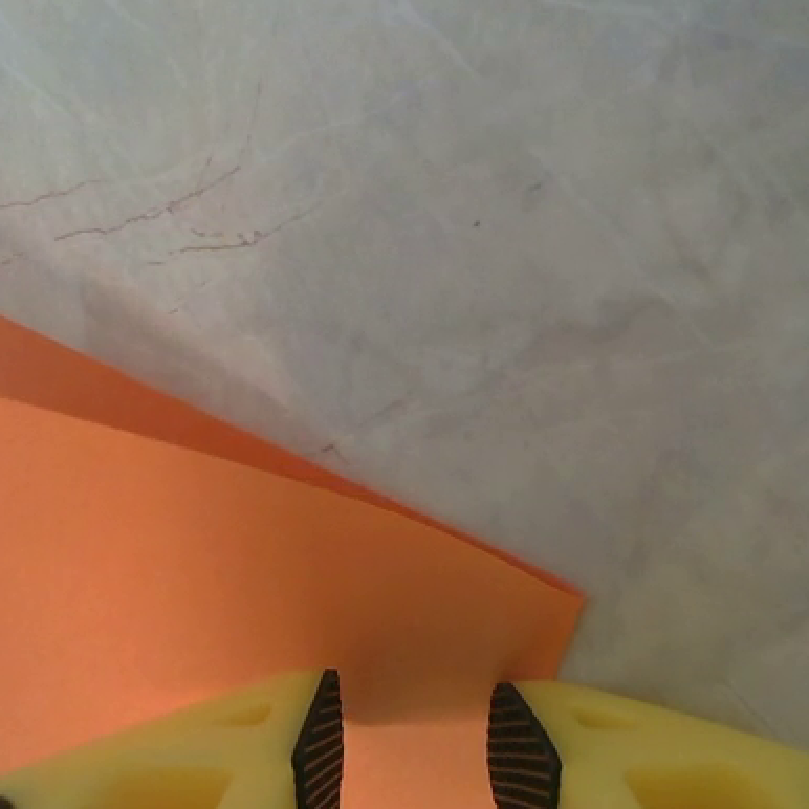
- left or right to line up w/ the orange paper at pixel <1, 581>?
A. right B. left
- B.
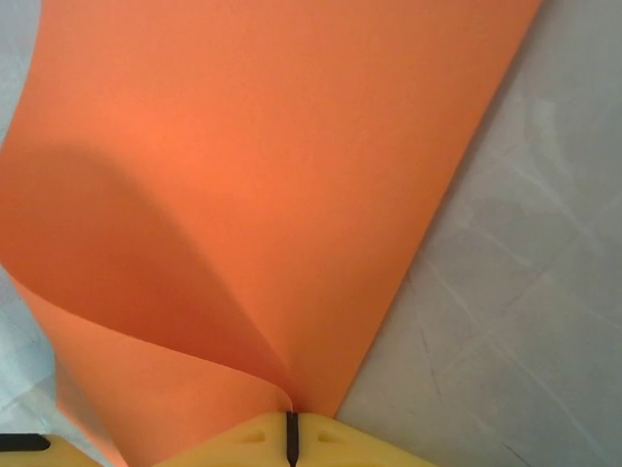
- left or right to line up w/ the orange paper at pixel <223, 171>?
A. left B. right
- A.
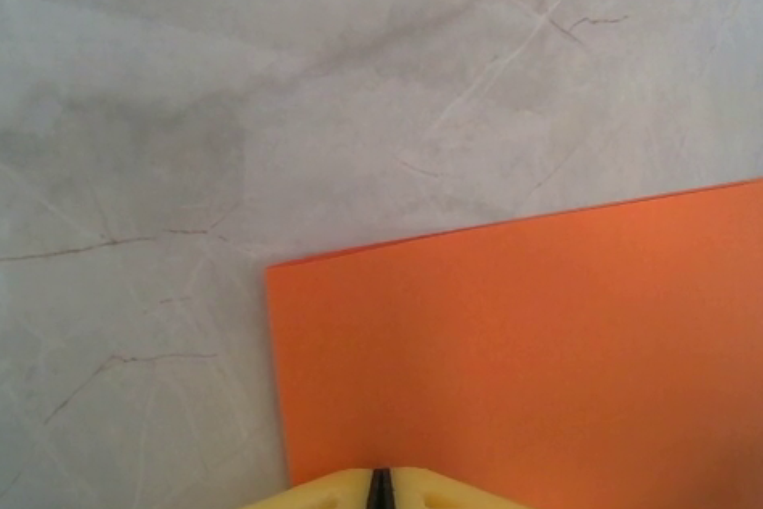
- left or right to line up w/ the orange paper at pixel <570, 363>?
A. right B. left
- A.
